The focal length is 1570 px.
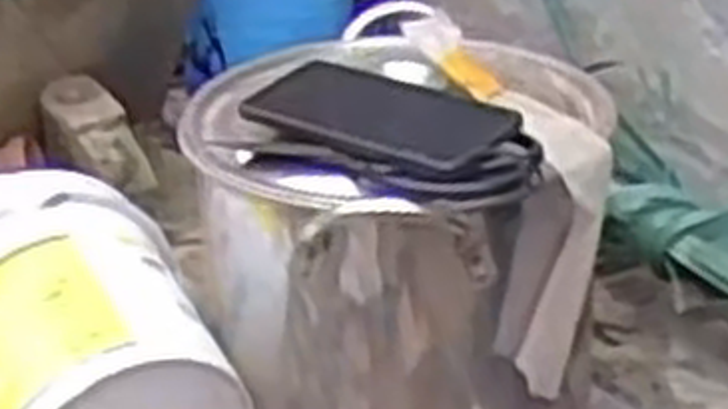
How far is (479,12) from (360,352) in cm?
35.4

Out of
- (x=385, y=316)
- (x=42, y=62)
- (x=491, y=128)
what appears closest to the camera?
(x=491, y=128)

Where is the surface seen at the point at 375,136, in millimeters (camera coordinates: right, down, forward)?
(7, -38, 887)

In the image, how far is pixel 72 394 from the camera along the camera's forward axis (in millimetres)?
863

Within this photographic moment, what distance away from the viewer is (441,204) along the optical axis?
33.62 inches

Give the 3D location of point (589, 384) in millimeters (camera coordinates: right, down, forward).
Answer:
(165, 132, 1159)

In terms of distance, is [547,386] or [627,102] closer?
[547,386]

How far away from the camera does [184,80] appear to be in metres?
1.471

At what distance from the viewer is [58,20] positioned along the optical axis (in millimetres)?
1194

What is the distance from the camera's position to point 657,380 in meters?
1.176

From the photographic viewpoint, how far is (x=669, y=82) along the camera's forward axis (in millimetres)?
1204

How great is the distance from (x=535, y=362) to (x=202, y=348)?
0.196m

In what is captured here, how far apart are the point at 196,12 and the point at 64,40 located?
137 millimetres

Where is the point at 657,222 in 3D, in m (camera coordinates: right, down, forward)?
(0.215, 0.013, 1.167)

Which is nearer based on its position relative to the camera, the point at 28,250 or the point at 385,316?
the point at 28,250

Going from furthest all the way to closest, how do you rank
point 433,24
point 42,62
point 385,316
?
point 42,62
point 385,316
point 433,24

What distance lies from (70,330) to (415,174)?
8.68 inches

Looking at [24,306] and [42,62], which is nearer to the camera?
[24,306]

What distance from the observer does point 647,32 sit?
1.232 meters

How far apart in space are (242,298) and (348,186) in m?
0.154

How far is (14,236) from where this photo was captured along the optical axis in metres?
0.959

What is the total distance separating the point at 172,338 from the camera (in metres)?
0.910

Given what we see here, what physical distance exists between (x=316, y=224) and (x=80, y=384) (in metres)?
0.158
